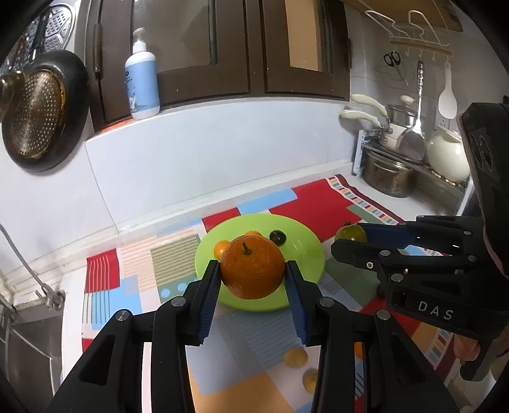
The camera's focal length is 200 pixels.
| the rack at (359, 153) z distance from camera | 21 in |
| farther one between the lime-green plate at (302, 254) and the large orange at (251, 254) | The lime-green plate |
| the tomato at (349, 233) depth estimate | 6 in |
